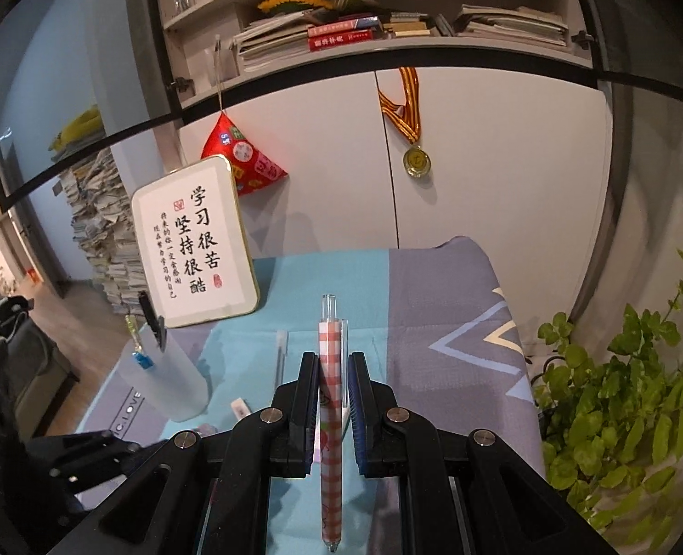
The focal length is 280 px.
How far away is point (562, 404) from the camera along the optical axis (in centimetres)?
37.1

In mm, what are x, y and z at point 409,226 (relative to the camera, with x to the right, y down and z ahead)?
(157, -118, 632)

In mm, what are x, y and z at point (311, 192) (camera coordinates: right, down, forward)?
(-69, -198, 634)

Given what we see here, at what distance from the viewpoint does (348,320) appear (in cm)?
36.1

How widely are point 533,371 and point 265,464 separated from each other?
0.949 metres

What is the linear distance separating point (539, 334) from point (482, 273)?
9.18 inches

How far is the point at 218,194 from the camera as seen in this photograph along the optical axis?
370mm

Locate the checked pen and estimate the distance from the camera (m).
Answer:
[330,424], 0.112 m

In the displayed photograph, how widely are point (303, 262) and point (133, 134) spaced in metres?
0.507

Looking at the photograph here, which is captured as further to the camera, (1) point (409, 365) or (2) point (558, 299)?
(2) point (558, 299)

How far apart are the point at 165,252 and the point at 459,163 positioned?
1.869 ft

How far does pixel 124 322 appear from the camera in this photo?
1339 millimetres

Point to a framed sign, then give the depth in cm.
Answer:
(196, 239), 38.0 cm

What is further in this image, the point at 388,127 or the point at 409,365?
the point at 388,127

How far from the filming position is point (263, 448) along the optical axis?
6.3 cm

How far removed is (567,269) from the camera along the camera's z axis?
57.5 centimetres

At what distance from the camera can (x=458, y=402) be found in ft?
0.788

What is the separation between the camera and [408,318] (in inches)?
13.55

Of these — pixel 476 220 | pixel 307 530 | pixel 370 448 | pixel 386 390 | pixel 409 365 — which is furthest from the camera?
pixel 476 220

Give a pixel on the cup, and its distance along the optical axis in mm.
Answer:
[173, 377], 239 mm
